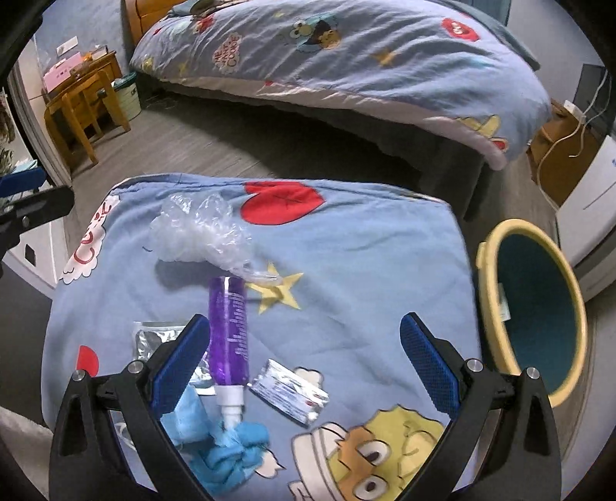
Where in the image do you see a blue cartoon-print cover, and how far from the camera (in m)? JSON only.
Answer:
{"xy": [366, 277], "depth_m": 0.220}

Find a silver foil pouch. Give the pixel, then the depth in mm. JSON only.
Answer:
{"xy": [160, 333], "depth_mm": 180}

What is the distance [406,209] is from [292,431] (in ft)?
0.841

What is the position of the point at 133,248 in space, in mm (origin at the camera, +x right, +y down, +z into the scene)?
(-204, -5, 229)

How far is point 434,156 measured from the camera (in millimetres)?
387

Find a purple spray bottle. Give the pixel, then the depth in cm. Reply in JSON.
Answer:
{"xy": [228, 332], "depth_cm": 16.7}

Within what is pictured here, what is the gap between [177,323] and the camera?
0.627 feet

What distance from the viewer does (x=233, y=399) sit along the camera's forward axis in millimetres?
144

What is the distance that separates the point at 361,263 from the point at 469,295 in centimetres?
12.6

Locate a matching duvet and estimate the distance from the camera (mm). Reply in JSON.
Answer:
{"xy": [347, 58], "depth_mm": 355}

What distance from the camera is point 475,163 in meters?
0.334

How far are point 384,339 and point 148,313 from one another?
0.736ft

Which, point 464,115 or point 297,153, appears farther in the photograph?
point 297,153

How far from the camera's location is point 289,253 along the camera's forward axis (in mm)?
232

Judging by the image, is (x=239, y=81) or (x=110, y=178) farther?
(x=110, y=178)

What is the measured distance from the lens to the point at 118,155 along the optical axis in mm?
755

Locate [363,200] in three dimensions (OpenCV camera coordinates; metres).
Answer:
(0.067, -0.061, 0.264)

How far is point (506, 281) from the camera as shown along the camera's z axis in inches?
12.00

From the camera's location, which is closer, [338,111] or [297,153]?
[338,111]

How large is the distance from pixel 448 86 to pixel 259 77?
493 mm

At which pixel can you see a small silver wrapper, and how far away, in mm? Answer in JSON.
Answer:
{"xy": [291, 391], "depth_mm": 162}

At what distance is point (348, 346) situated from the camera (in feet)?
0.610

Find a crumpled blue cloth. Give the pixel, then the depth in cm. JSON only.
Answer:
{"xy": [227, 443], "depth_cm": 11.4}
